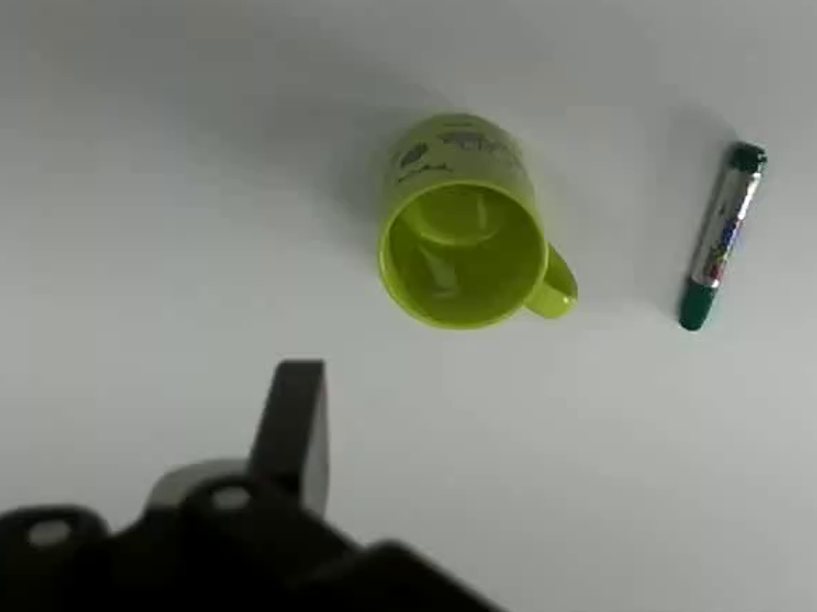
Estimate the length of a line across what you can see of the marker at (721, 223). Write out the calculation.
Actual span ≈ 12.0 cm
Endpoints: (683, 326), (752, 144)
Span in the image = √((752 - 683)² + (326 - 144)²) = 195 px
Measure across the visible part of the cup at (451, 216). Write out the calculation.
Actual span ≈ 11.6 cm
Endpoints: (414, 128), (496, 322)
Span in the image = √((496 - 414)² + (322 - 128)²) = 211 px
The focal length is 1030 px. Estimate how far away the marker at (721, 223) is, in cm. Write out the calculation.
Distance from the camera = focal length · actual span / span in the image = 1030 · 12.0 / 195 = 63.4 cm
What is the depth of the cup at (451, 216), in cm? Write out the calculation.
Distance from the camera = focal length · actual span / span in the image = 1030 · 11.6 / 211 = 56.6 cm
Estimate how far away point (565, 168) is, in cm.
59.5
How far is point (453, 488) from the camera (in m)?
0.712
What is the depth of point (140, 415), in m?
0.682
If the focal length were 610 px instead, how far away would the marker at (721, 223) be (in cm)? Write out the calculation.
Distance from the camera = focal length · actual span / span in the image = 610 · 12.0 / 195 = 37.5 cm
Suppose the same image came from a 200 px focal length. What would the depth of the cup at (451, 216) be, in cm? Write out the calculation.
Distance from the camera = focal length · actual span / span in the image = 200 · 11.6 / 211 = 11.0 cm
